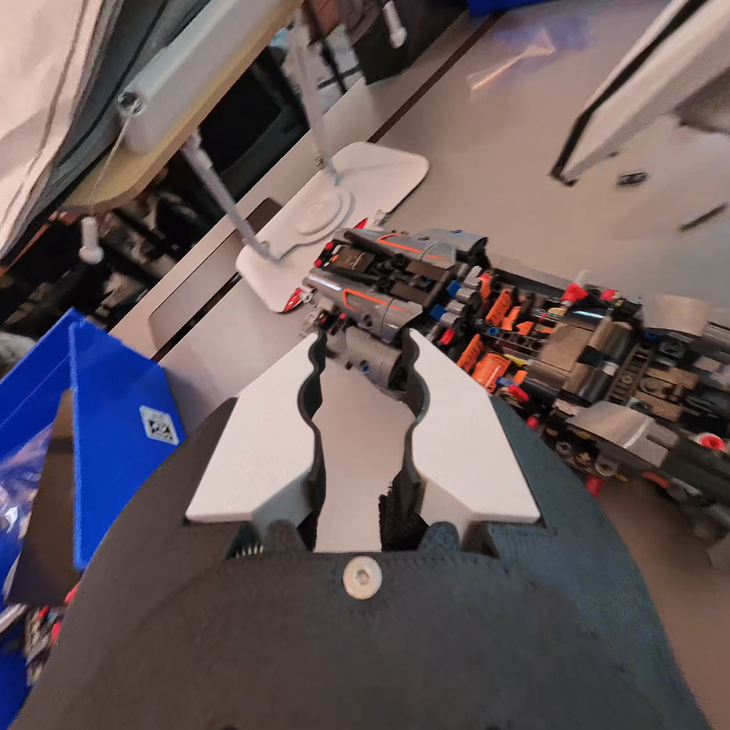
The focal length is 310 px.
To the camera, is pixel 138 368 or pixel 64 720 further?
pixel 138 368

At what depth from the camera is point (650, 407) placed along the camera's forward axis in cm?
12.4

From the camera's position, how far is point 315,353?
0.383 ft

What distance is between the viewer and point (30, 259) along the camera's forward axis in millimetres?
1211

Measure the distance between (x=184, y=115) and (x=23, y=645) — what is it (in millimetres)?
421

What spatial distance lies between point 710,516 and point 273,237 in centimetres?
42.3

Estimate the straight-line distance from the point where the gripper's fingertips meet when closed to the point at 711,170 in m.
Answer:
0.25

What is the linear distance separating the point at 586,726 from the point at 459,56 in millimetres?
559

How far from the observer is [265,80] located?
0.97m

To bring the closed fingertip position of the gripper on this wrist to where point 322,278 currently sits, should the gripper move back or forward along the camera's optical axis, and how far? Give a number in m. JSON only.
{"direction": "forward", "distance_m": 0.062}

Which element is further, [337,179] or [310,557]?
[337,179]

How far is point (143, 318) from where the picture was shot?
464mm

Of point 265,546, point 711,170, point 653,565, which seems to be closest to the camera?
point 265,546

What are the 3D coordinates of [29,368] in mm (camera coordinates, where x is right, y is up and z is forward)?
(-340, -4, 310)

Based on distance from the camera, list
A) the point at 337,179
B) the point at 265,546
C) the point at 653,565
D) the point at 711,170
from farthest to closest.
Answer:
the point at 337,179, the point at 711,170, the point at 653,565, the point at 265,546

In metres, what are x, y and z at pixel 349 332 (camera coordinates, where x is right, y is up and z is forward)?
(-0.010, 0.022, 0.203)

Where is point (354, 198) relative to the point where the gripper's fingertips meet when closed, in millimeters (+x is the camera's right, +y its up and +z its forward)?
(-12, 173, 195)

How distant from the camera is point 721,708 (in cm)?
11.2

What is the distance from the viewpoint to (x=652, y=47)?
130mm

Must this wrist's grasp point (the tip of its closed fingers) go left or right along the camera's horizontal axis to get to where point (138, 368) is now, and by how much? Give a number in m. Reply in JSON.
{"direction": "left", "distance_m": 0.243}

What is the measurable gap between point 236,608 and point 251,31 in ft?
1.04

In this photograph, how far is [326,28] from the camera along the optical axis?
2671 millimetres

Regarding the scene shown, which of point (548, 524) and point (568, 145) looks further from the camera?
point (568, 145)

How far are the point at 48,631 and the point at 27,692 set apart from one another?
0.06m

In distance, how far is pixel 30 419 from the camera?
1.091 ft

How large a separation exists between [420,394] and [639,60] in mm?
177

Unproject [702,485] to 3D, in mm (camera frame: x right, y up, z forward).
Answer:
(119, -43, 108)
